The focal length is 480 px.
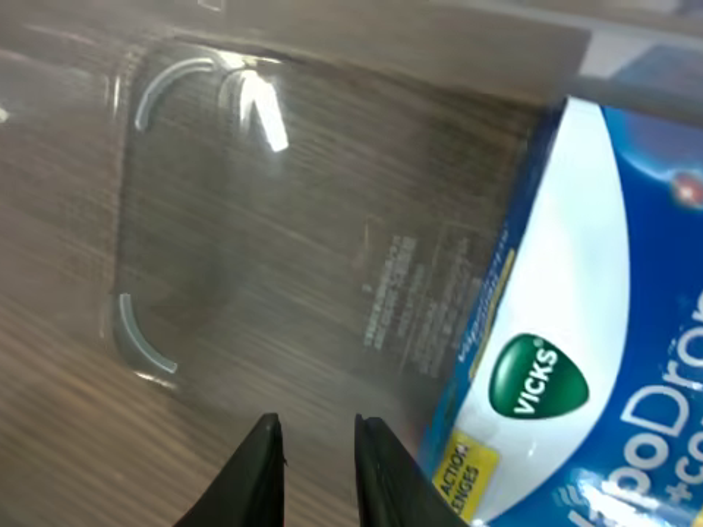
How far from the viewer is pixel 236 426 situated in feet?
0.526

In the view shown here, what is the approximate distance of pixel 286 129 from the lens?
132mm

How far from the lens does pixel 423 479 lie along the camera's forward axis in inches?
2.64

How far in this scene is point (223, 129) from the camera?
0.135m

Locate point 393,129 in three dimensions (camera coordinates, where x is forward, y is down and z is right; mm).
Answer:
(127, -36, 11)

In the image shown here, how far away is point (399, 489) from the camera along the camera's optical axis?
6.3cm

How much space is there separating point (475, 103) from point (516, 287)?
0.051 metres

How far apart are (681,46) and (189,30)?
0.403 feet

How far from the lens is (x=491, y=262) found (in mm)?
127

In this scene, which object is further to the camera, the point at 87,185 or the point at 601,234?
the point at 87,185

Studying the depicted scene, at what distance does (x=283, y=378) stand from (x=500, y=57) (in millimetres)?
111

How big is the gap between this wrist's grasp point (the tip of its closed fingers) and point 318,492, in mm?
79

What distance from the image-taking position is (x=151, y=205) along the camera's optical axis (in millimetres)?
145

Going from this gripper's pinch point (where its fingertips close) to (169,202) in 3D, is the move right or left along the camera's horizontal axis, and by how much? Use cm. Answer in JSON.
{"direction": "left", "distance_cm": 5.2}

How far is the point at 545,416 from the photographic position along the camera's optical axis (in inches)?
3.99

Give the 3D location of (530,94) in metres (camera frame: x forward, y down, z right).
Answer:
(0.118, -0.042, 0.044)

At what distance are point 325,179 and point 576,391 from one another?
0.264ft

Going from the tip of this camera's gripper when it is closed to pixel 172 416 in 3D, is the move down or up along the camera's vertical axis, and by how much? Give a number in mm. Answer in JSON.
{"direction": "down", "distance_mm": 19}

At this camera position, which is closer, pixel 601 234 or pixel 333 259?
pixel 601 234

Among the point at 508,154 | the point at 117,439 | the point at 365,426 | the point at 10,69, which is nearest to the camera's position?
the point at 365,426

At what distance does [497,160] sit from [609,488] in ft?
0.260

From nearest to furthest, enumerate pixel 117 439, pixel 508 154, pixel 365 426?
pixel 365 426 < pixel 508 154 < pixel 117 439

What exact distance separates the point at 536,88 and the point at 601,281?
0.053m

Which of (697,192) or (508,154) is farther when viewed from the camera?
(508,154)

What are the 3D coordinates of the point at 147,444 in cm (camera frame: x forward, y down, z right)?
(17.0, 6.6, -7.5)

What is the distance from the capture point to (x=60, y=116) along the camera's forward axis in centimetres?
14.4

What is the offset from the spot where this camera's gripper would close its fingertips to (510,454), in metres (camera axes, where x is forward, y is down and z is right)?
(0.011, 0.007, 0.039)
